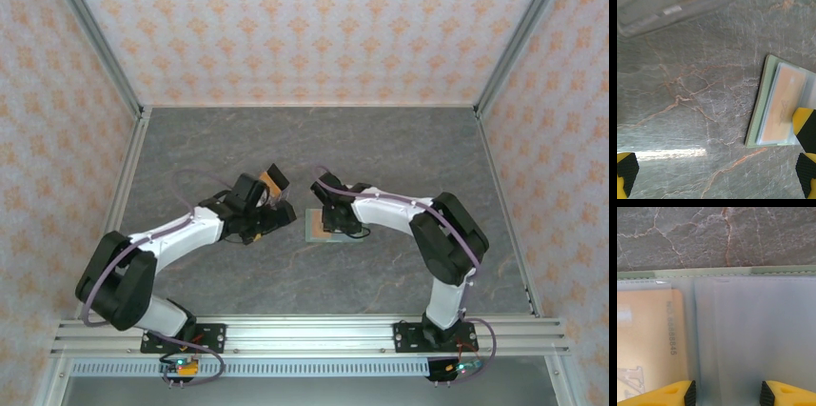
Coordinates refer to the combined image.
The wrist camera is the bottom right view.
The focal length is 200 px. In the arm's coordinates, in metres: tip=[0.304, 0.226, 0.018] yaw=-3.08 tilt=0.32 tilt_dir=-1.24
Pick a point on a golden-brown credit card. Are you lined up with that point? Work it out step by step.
Golden-brown credit card: pixel (625, 346)
Where the gripper would land: (730, 389)
Gap right in the picture ≈ -0.048 m
Gap up in the picture ≈ 0.021 m
Picture right, in the arm's axes = (cos(yaw), sin(yaw)) = (cos(-3.08), sin(-3.08)) = (-0.998, -0.062)
Picture up, in the arm's axes = (-sin(yaw), cos(yaw)) = (0.062, -0.998)
Move = gap right × picture right + gap up × picture up = -0.048 × (-0.998, -0.062) + 0.021 × (0.062, -0.998) = (0.049, -0.018) m
Target = tip + move = (0.304, 0.226) + (0.049, -0.018) = (0.353, 0.208) m
Distance to move = √(0.049² + (-0.018)²) = 0.052 m
Lined up (within 0.02 m)? 0.052 ≥ 0.02, so no
